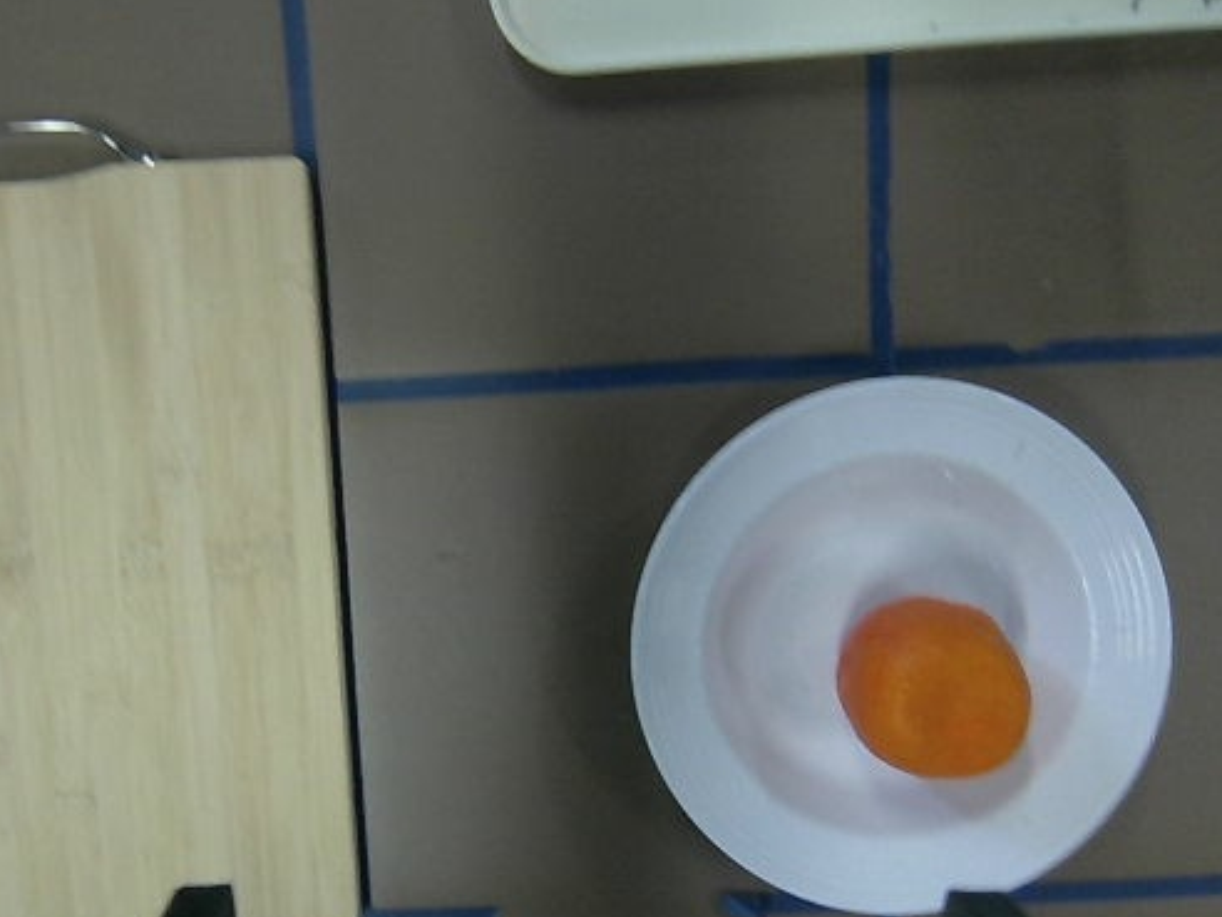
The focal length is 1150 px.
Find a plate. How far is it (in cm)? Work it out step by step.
Location: (868, 493)
Opposite edges: (632, 646), (1171, 646)
Size in pixels = 1171 - 632 = 539 px
True size ≈ 22.3 cm
Depth = focal length × true size / size in pixels = 1150 × 22.3 / 539 = 47.6 cm
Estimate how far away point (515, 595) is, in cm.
51.2
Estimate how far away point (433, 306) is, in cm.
49.5
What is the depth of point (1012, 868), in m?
0.49
